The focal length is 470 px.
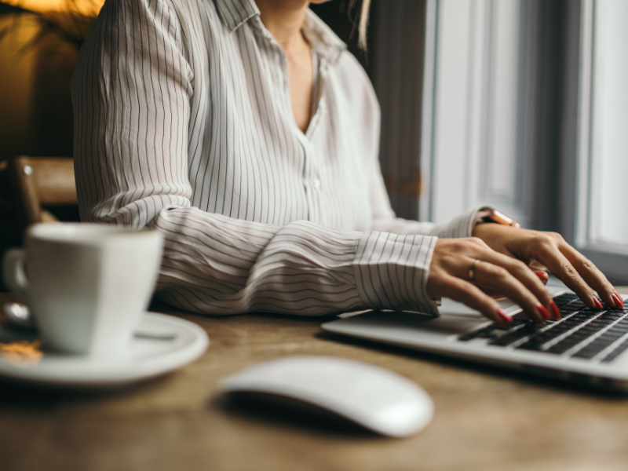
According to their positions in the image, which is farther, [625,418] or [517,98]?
[517,98]

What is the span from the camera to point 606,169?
4.56 ft

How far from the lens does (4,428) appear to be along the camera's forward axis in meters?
0.26

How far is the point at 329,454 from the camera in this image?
0.80ft

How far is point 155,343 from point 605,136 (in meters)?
1.47

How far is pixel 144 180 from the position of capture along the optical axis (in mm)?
604

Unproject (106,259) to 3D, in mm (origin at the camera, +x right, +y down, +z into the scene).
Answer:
(-124, 14, 281)

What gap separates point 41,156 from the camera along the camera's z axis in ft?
6.80

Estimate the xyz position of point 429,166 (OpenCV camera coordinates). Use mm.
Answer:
(433, -261, 1773)

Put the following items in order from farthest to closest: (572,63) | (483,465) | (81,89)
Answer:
(572,63)
(81,89)
(483,465)

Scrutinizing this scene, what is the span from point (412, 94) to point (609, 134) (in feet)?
2.28

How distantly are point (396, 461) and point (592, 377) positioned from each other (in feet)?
0.61

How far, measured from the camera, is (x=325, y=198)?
0.91 metres

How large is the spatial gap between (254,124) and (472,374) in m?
0.59

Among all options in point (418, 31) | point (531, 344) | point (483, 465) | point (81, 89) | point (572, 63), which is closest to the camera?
point (483, 465)

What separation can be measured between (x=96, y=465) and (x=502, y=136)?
5.52 feet

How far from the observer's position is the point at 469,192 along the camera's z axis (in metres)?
1.72

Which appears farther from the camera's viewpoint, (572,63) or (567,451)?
(572,63)

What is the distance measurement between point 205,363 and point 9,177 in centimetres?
108

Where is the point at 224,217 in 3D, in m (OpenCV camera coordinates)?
(-0.11, -0.02, 0.59)

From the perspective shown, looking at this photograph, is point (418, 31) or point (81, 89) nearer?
point (81, 89)

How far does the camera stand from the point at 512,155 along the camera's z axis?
5.38 feet

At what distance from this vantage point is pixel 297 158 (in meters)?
0.85
